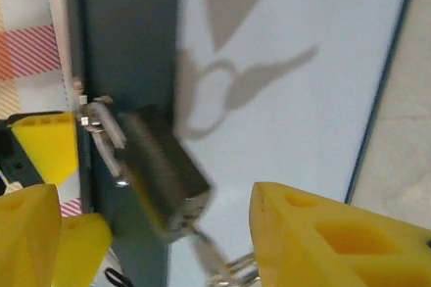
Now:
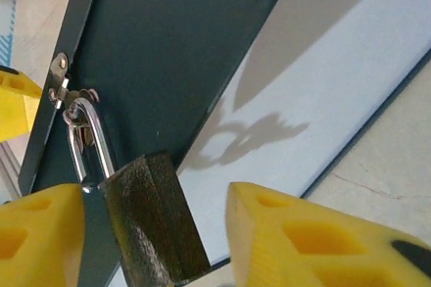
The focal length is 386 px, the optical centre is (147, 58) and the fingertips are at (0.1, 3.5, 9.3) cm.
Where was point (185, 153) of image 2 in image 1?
[174, 100]
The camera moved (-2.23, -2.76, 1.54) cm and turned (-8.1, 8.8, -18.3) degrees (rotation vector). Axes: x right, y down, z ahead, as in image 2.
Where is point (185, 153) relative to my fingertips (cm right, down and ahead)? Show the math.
In image 1: (174, 100)
Lens distortion: small
Without the rotation = (174, 100) rotated by (8.1, -8.8, 18.3) degrees = (110, 43)
Shift in y = 43 - 153 = -110 px
Pixels from centre = 43 - 58 = -15 px
Depth = (focal length * move down - pixels from centre * move ahead) / shift = (386 * (-2.76) - (-15) * 1.54) / (-110) = (-1065.36 - (-23.1)) / (-110) = -1042.26 / (-110) = 9.5 cm
Right of the camera = (x - centre x) * depth / focal length = (185 - 147) * 9.5 / 386 = 0.9 cm
Down from the camera = (y - centre y) * depth / focal length = (153 - 58) * 9.5 / 386 = 2.3 cm
From the fingertips = (right, down, depth) - fingertips = (0.9, 2.3, 9.5) - (0.1, 3.5, 9.3) = (0.8, -1.2, 0.2) cm
Is that point where the fingertips would close? maybe
